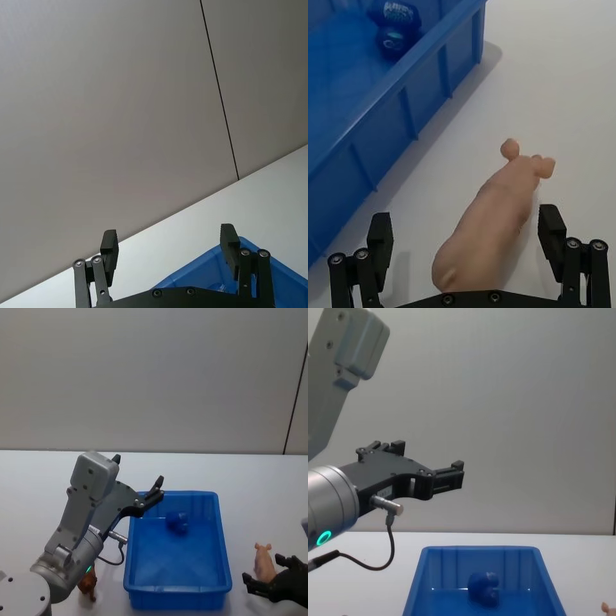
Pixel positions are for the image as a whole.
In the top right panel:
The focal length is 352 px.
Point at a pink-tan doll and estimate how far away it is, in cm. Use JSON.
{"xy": [496, 198], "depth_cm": 16.9}
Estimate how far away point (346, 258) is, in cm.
14.6
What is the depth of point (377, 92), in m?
0.186
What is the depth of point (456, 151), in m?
0.244
